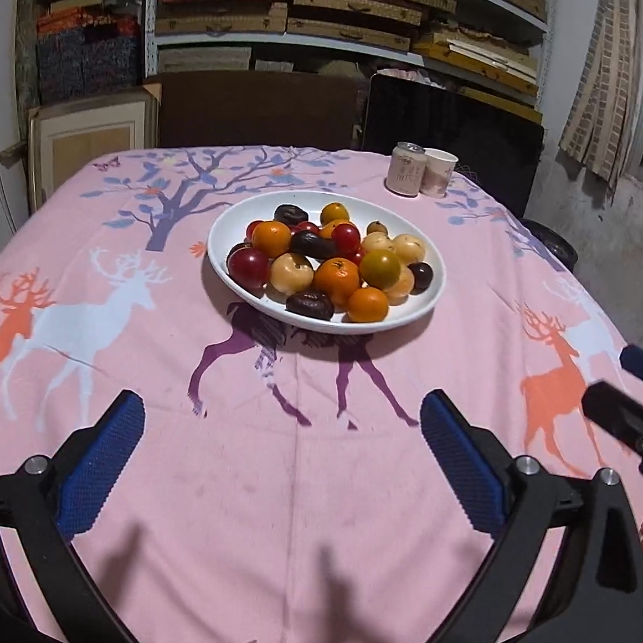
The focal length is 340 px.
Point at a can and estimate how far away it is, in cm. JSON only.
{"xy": [407, 158], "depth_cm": 53.1}
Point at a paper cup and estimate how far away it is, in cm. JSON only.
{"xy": [441, 163], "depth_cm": 54.0}
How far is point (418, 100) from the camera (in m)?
1.16
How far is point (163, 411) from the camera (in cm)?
22.9
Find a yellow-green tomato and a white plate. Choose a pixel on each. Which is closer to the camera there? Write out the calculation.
Yellow-green tomato: at (291, 271), depth: about 30.7 cm
White plate: at (229, 230), depth: about 37.7 cm
Compare the depths: 30.7 < 37.7
Answer: yellow-green tomato
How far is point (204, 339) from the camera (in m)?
0.29
